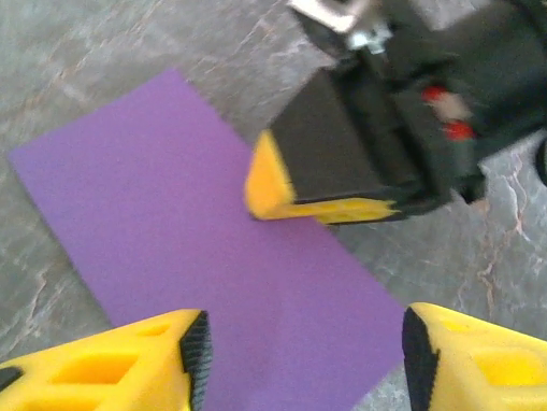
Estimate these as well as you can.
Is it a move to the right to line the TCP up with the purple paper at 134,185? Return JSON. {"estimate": false}
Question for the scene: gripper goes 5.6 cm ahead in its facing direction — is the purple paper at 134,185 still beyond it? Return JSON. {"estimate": true}
